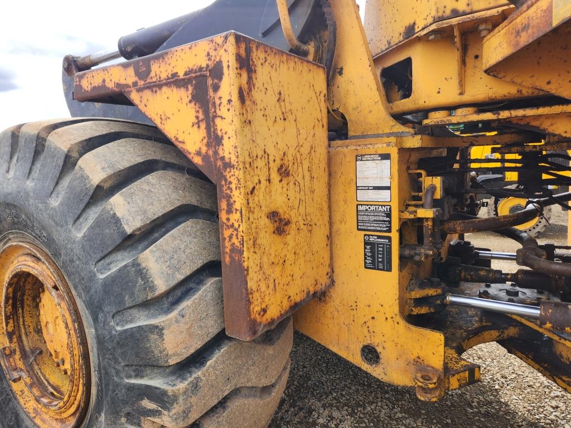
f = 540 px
In camera coordinates, the warning sticker at <373, 177> has a depth of two hundred twenty-five centimetres.
The distance from the camera to the silver metal rod at <494, 306> is two hundred thirty-one centimetres.
Looking at the spot at <237, 81> and the spot at <474, 272>, what sits nearer the lens is the spot at <237, 81>.
Going straight from the silver metal rod at <494, 306> to the warning sticker at <373, 177> covers seventy-seven centimetres.
The distance from the camera to the rusty yellow panel at <244, 160> is one hundred eighty-two centimetres.
